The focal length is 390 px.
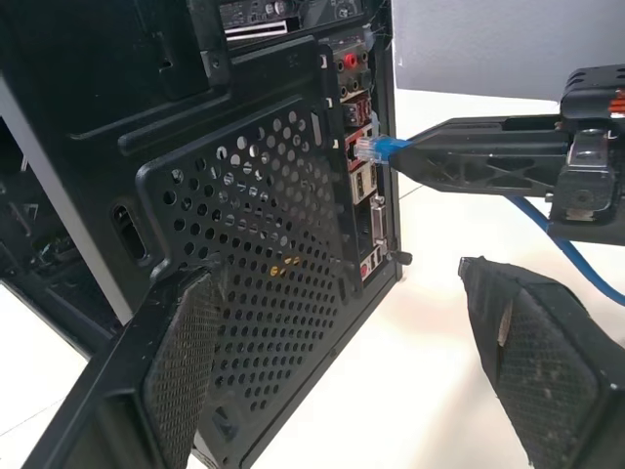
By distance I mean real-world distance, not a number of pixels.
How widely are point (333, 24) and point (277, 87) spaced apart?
0.170ft

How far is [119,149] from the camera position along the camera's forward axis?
0.115 metres

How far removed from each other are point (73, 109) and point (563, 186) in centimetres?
14.3

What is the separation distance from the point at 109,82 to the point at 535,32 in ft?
2.312

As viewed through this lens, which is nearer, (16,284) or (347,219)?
(347,219)

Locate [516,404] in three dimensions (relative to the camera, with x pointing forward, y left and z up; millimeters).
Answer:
(76, -41, -34)

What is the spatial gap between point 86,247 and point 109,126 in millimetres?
38

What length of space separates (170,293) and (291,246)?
0.114m

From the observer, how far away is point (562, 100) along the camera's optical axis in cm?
13.0

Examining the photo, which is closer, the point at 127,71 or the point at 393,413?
the point at 127,71

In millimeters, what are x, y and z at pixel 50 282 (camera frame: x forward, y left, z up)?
(360, 247, -44)

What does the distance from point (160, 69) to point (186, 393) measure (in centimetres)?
9.8

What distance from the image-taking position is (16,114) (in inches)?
3.81

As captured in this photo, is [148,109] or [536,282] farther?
[148,109]

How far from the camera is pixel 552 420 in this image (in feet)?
0.212

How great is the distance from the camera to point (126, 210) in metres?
0.121

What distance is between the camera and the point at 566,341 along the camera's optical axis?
0.062m

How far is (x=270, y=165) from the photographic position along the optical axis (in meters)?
0.163

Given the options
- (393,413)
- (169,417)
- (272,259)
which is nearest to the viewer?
(169,417)

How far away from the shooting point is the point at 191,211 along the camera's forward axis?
137mm

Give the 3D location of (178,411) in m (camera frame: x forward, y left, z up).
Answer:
(0.068, 0.024, -0.032)

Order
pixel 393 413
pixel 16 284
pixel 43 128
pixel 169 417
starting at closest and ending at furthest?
pixel 169 417, pixel 43 128, pixel 393 413, pixel 16 284

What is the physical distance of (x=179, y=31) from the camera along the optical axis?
0.122m
